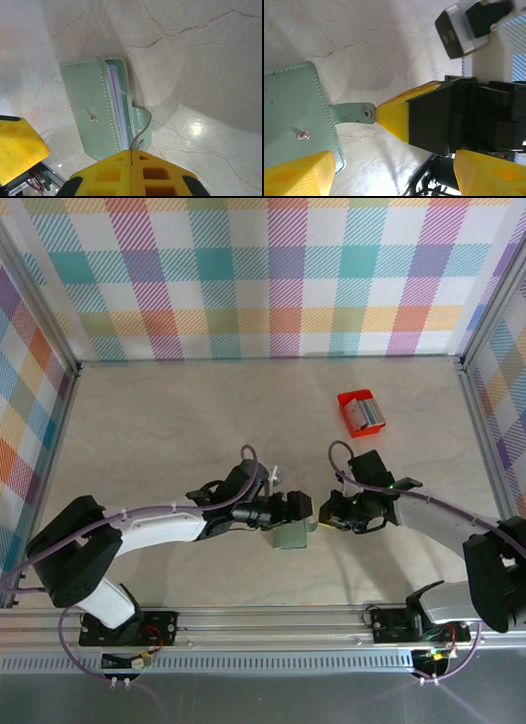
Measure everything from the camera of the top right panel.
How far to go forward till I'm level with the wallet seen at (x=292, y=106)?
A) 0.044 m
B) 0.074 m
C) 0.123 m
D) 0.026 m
A
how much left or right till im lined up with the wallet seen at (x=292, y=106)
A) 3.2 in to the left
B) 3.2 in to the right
A
